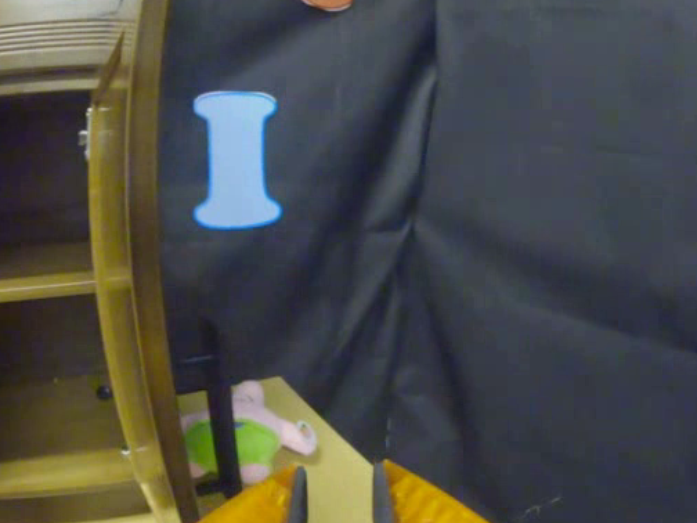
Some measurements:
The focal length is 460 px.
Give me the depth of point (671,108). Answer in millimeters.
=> 507 mm
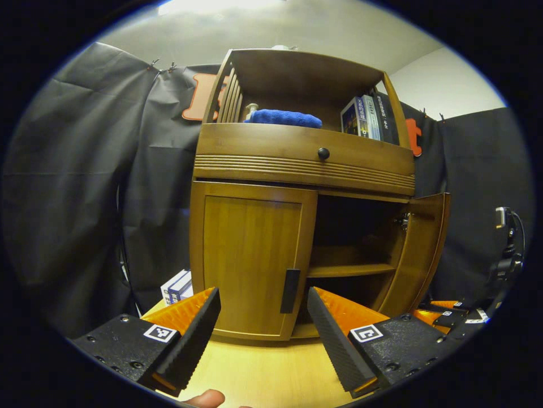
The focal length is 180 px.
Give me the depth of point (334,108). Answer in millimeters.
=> 710 mm
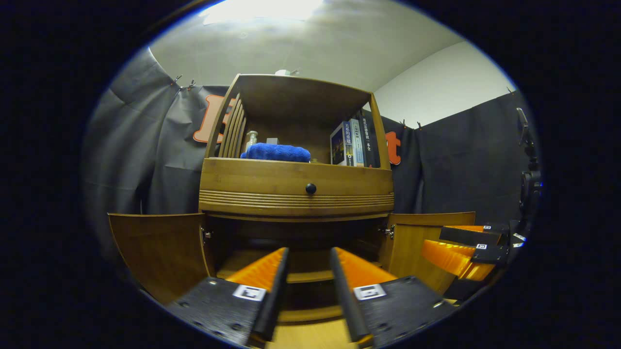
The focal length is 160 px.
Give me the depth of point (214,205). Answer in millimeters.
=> 301 mm
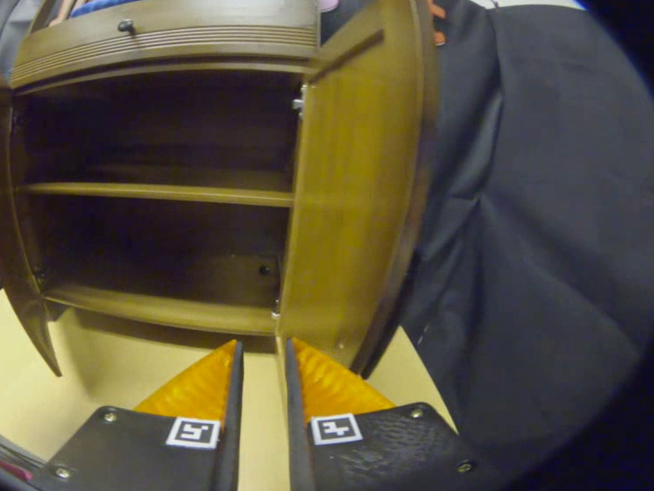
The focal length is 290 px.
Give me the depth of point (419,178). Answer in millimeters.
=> 123 mm
